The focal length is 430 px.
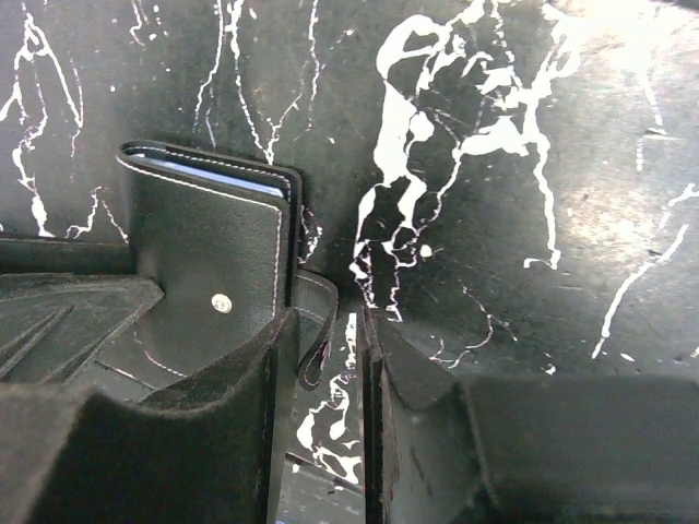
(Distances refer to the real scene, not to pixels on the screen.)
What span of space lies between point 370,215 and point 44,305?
0.12 m

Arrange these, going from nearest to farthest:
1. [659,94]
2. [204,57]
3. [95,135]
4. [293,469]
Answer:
1. [659,94]
2. [204,57]
3. [95,135]
4. [293,469]

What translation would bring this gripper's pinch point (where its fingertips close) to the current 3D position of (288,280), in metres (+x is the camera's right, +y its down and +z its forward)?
(-0.015, -0.012, 0.014)

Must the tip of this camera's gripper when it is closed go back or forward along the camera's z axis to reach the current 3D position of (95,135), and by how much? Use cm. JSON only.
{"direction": "forward", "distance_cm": 2.9}

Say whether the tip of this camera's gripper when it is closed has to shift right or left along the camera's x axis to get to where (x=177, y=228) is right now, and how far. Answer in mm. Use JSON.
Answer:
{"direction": "left", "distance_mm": 57}

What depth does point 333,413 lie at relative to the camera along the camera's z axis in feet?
0.69

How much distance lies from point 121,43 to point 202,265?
86mm

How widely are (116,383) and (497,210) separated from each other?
0.804 feet

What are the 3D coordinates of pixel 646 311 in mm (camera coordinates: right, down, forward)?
(98, 15, 140)

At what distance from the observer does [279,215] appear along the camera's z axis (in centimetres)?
14.7

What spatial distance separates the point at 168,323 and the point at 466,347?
129 millimetres

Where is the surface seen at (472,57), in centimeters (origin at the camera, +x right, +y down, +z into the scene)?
(3.5, -6.0, 12.3)

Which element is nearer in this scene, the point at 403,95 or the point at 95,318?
the point at 403,95

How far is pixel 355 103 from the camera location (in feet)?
0.46

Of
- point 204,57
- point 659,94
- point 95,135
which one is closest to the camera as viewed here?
point 659,94

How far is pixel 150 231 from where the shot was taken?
16.8cm

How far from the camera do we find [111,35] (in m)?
0.15

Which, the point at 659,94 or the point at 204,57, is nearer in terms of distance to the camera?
the point at 659,94

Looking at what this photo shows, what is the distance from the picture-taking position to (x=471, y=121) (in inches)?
5.16

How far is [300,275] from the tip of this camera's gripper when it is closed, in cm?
2.9

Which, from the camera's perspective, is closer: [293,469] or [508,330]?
[508,330]

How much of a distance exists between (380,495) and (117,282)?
0.14m

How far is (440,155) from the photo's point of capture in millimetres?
138

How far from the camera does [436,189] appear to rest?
144 millimetres

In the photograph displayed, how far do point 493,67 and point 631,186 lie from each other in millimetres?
54

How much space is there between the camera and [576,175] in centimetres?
12.9

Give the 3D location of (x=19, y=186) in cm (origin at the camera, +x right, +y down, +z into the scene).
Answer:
(-16.1, -3.9, 20.7)
